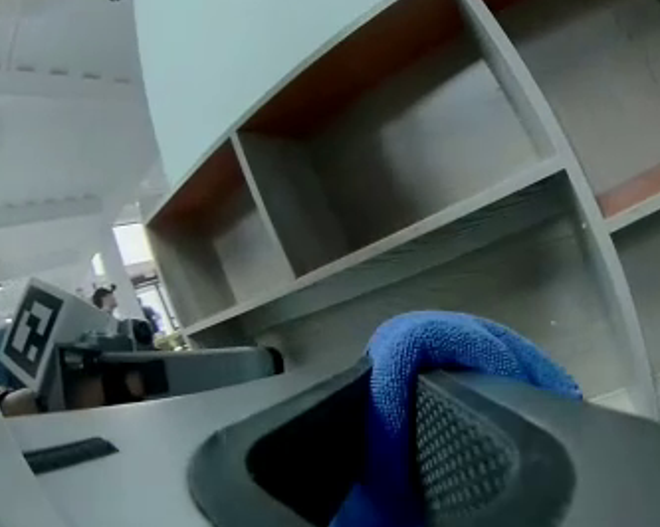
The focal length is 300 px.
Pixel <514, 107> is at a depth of 0.280 metres.
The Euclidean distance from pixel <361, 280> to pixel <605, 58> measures 0.452 metres.
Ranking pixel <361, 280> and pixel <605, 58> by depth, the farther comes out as pixel <361, 280>.
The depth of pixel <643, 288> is 0.256 metres.
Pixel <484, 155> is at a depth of 0.323 metres.
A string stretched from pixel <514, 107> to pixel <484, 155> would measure 0.071 metres.
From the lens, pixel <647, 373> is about 0.179 metres away.
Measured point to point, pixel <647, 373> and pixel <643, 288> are 0.148 metres apart.
